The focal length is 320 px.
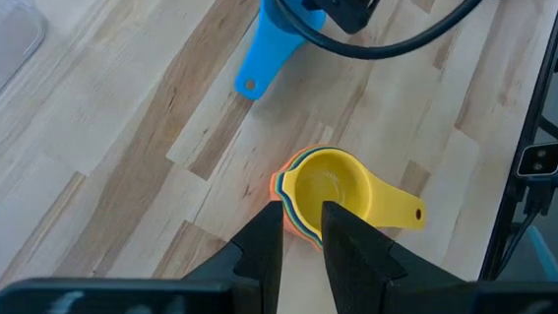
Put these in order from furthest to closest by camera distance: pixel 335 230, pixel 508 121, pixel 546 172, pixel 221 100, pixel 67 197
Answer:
pixel 508 121 → pixel 546 172 → pixel 221 100 → pixel 67 197 → pixel 335 230

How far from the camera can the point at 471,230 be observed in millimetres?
367

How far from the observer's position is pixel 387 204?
0.891ft

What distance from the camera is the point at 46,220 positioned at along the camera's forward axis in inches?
10.07

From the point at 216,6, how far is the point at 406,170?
10.69 inches

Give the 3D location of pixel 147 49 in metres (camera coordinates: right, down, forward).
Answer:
(-0.126, -0.102, 0.303)

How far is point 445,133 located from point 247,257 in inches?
14.96

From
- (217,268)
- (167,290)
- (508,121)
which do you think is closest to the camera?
(167,290)

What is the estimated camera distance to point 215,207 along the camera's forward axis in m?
0.294

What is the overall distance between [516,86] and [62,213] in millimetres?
544

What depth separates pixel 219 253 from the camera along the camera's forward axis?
0.068 m

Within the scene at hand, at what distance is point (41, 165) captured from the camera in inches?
10.31

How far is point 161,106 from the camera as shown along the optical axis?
0.976 ft

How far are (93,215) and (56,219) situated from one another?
2.7cm

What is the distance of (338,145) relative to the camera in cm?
34.0

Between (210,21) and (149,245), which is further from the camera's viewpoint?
(210,21)

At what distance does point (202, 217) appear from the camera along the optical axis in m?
0.290

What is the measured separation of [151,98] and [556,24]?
0.576 metres

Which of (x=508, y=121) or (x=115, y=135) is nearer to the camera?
(x=115, y=135)

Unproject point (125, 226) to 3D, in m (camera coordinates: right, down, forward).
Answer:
(-0.132, 0.060, 0.271)

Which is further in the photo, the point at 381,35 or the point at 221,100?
the point at 381,35

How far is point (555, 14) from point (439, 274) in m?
0.610

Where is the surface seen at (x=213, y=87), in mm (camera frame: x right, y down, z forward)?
(-65, -69, 314)
